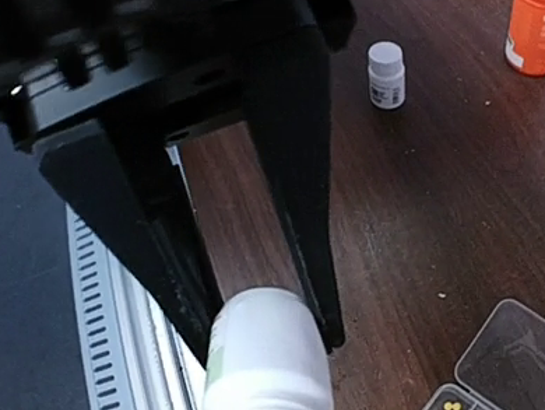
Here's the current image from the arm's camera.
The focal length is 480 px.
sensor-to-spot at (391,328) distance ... 32 cm
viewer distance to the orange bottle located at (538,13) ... 35 cm
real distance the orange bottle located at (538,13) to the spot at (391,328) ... 30 cm
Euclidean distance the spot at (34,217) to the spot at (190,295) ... 41 cm
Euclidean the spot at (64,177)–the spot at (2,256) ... 41 cm
